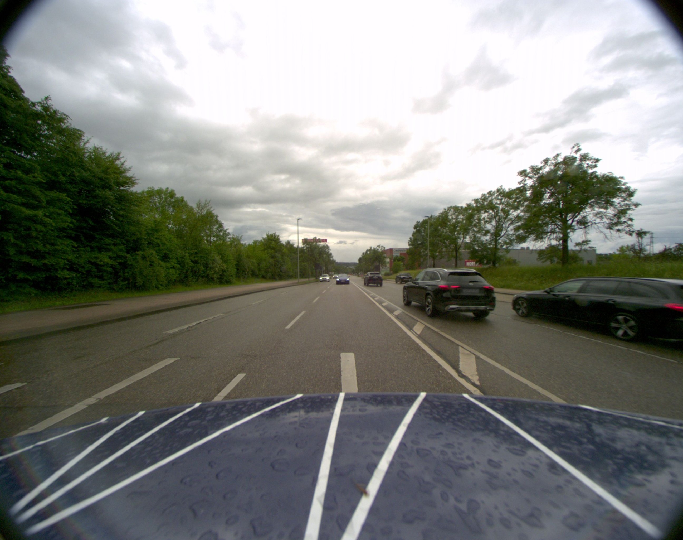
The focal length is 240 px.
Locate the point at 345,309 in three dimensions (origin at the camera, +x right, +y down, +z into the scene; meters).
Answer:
(0.13, 1.66, 10.95)

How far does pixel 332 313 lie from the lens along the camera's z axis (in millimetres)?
9519

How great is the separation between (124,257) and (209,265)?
349 inches

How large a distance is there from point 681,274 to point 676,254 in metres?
67.6

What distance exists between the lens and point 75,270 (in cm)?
1401

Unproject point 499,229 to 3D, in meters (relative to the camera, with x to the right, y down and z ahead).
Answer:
(20.04, -5.55, 30.74)

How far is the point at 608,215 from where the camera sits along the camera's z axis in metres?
18.2

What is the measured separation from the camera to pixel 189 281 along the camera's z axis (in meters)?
22.8

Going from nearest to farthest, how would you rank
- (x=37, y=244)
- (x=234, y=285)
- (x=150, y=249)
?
(x=37, y=244) → (x=150, y=249) → (x=234, y=285)

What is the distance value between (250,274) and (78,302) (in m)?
22.6

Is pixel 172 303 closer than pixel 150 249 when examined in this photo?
Yes

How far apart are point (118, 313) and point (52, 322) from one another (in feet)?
6.04

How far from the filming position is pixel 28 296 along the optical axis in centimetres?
1198

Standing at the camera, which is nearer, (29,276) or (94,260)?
(29,276)

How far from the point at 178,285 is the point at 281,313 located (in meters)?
16.9

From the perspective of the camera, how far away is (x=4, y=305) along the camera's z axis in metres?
10.2

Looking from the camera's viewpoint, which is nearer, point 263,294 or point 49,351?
point 49,351

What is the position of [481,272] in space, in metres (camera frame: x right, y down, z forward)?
(17.89, -0.05, 31.02)

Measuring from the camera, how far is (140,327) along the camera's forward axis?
25.6 feet

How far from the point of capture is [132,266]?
54.9ft

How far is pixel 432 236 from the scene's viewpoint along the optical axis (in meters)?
43.8

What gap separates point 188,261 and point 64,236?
9970 millimetres

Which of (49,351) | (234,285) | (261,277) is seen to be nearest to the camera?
(49,351)
